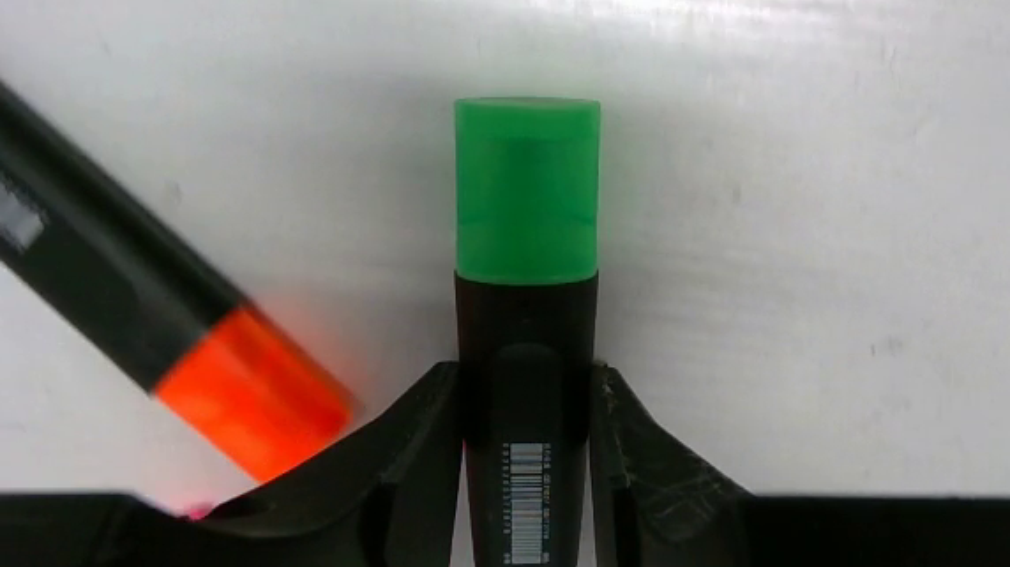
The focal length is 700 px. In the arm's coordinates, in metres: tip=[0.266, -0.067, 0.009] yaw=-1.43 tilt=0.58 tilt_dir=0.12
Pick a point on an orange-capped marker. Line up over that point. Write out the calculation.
Orange-capped marker: pixel (159, 317)
Going straight down, the gripper lands at: (526, 381)
Gap right in the picture ≈ -0.070 m
Gap up in the picture ≈ 0.018 m
Picture right, in the arm's axes = (cos(yaw), sin(yaw)) = (cos(-1.43), sin(-1.43)) = (0.140, -0.990)
Picture up, in the arm's axes = (-sin(yaw), cos(yaw)) = (0.990, 0.140)
Move = gap right × picture right + gap up × picture up = -0.070 × (0.140, -0.990) + 0.018 × (0.990, 0.140) = (0.008, 0.072) m
Target = tip + move = (0.266, -0.067) + (0.008, 0.072) = (0.274, 0.005) m
Distance to move = √(0.008² + 0.072²) = 0.072 m
Lined up before moving (within 0.02 m)? 0.072 ≥ 0.02, so no
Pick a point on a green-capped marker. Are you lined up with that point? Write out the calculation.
Green-capped marker: pixel (525, 191)
Going straight down, the gripper lands at: (526, 381)
Gap right in the picture ≈ 0.000 m
Gap up in the picture ≈ 0.043 m
Picture right, in the arm's axes = (cos(yaw), sin(yaw)) = (cos(-1.43), sin(-1.43)) = (0.140, -0.990)
Picture up, in the arm's axes = (-sin(yaw), cos(yaw)) = (0.990, 0.140)
Move = gap right × picture right + gap up × picture up = 0.000 × (0.140, -0.990) + 0.043 × (0.990, 0.140) = (0.043, 0.006) m
Target = tip + move = (0.266, -0.067) + (0.043, 0.006) = (0.309, -0.061) m
Distance to move = √(0.043² + 0.006²) = 0.043 m
Lined up (within 0.02 m)? 0.043 ≥ 0.02, so no
